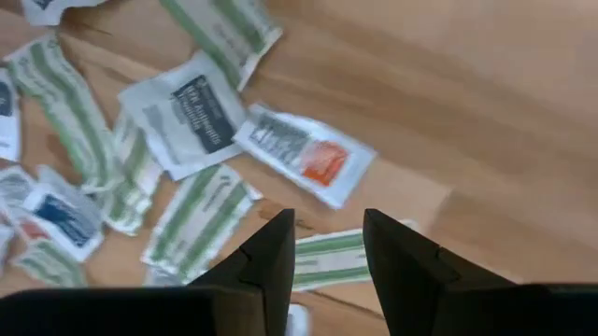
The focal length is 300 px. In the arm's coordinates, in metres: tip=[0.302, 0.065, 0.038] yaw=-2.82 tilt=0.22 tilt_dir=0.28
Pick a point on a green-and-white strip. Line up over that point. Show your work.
Green-and-white strip: pixel (47, 77)
Where the gripper would land: (346, 172)
Gap right in the image ~ -0.159 m
Gap up in the image ~ 0.045 m
Image right, in the arm's axes = (cos(yaw), sin(yaw)) = (cos(-2.82), sin(-2.82)) = (-0.949, -0.316)
Image up, in the arm's axes = (-sin(yaw), cos(yaw)) = (0.316, -0.949)
Move = gap right * image right + gap up * image up = -0.159 * (-0.949, -0.316) + 0.045 * (0.316, -0.949) = (0.165, 0.008) m
Goal = tip + move = (0.302, 0.065) + (0.165, 0.008) = (0.467, 0.073) m
Distance to move = sqrt(0.165**2 + 0.008**2) = 0.165 m
Lined up to begin with (within 0.02 m)? 0.165 >= 0.02, so no
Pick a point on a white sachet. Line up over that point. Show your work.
White sachet: pixel (183, 106)
Where the gripper would land: (346, 172)
Gap right in the image ~ -0.082 m
Gap up in the image ~ 0.032 m
Image right, in the arm's axes = (cos(yaw), sin(yaw)) = (cos(-2.82), sin(-2.82)) = (-0.949, -0.316)
Image up, in the arm's axes = (-sin(yaw), cos(yaw)) = (0.316, -0.949)
Move = gap right * image right + gap up * image up = -0.082 * (-0.949, -0.316) + 0.032 * (0.316, -0.949) = (0.088, -0.004) m
Goal = tip + move = (0.302, 0.065) + (0.088, -0.004) = (0.390, 0.061) m
Distance to move = sqrt(0.088**2 + (-0.004)**2) = 0.088 m
Lined up to begin with (within 0.02 m)? 0.088 >= 0.02, so no
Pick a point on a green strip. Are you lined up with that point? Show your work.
Green strip: pixel (193, 197)
Where the gripper would land: (346, 172)
Gap right in the image ~ -0.083 m
Gap up in the image ~ -0.019 m
Image right, in the arm's axes = (cos(yaw), sin(yaw)) = (cos(-2.82), sin(-2.82)) = (-0.949, -0.316)
Image up, in the arm's axes = (-sin(yaw), cos(yaw)) = (0.316, -0.949)
Move = gap right * image right + gap up * image up = -0.083 * (-0.949, -0.316) + (-0.019) * (0.316, -0.949) = (0.073, 0.044) m
Goal = tip + move = (0.302, 0.065) + (0.073, 0.044) = (0.375, 0.109) m
Distance to move = sqrt(0.073**2 + 0.044**2) = 0.085 m
Lined up (within 0.02 m)? 0.085 >= 0.02, so no
